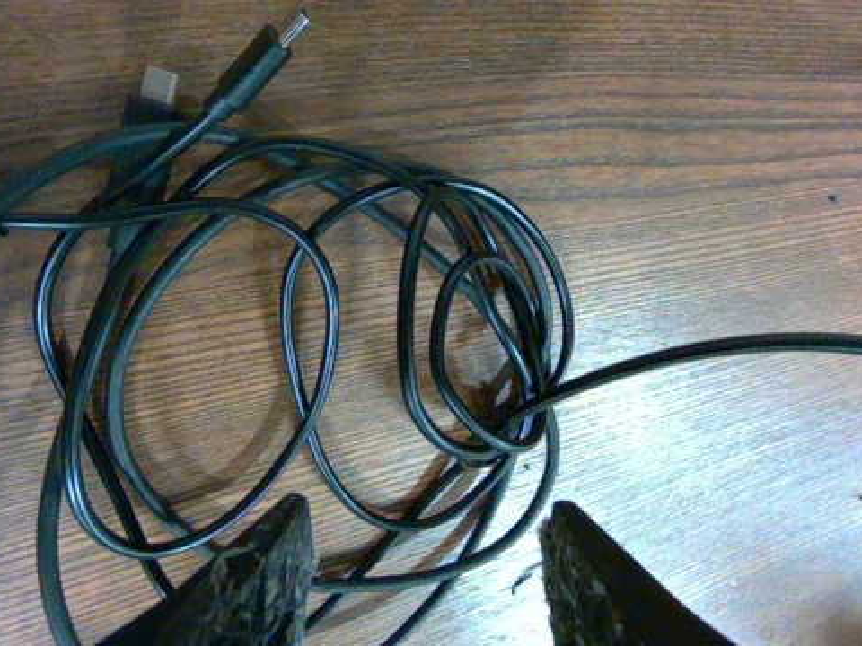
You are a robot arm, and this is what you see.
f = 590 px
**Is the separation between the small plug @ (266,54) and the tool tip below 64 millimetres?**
No

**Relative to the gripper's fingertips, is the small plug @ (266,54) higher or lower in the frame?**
Higher

